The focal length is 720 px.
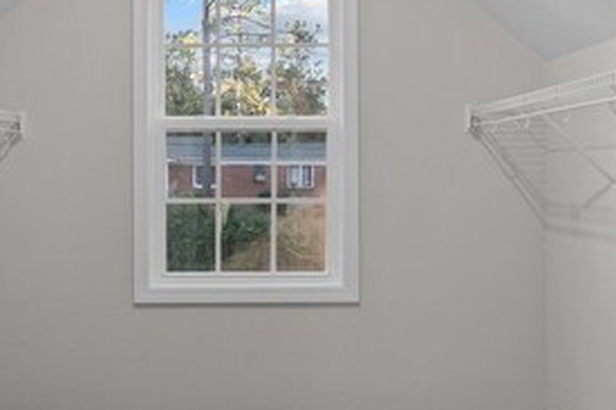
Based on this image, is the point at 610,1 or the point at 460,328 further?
the point at 460,328

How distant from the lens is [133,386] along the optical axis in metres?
2.97

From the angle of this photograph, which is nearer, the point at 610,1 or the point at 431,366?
the point at 610,1

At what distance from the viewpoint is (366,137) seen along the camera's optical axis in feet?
9.82

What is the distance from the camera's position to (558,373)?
9.79 ft

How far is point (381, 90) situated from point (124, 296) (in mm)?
1374

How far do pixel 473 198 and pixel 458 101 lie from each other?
40 cm

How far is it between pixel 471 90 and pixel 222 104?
3.46 feet

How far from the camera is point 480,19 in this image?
9.86 ft

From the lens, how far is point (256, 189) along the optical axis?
313 centimetres

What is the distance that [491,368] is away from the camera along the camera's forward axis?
308 centimetres

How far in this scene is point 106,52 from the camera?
2887 mm

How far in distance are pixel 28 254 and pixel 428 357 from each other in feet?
5.64

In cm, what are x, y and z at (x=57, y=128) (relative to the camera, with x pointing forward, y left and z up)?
(288, 105, 32)

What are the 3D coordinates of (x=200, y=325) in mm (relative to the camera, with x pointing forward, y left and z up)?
(2998, 457, -503)

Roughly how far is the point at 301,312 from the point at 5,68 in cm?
160

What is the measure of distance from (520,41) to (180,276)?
1739mm

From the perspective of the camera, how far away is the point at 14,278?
9.50 feet

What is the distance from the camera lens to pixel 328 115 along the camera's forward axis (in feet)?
10.1

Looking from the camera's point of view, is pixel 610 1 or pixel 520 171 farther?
pixel 520 171

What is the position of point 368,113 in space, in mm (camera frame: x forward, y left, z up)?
(2982, -244, 384)
